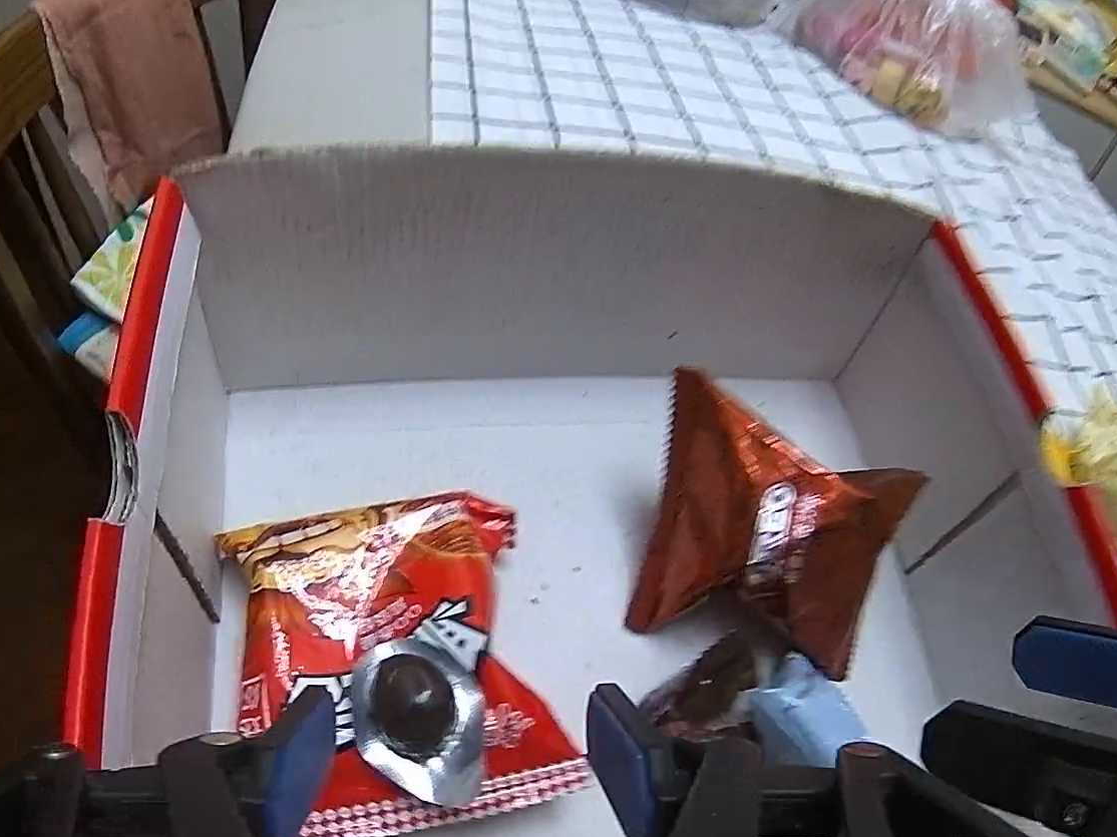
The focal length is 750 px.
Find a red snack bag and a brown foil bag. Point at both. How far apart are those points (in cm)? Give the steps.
Red snack bag: pixel (339, 584), depth ≈ 21.9 cm
Brown foil bag: pixel (751, 512), depth ≈ 22.1 cm
Offset across the image ≈ 12.8 cm
Depth offset = 22.1 − 21.9 = 0.2 cm
Total distance = √(offset across the image² + depth offset²) = √(12.8² + 0.2²) = 12.8 cm
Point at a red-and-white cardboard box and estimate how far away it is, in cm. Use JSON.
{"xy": [350, 327], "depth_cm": 26.7}
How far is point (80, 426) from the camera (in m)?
0.641
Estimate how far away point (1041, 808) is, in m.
0.100
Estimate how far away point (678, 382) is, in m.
0.229
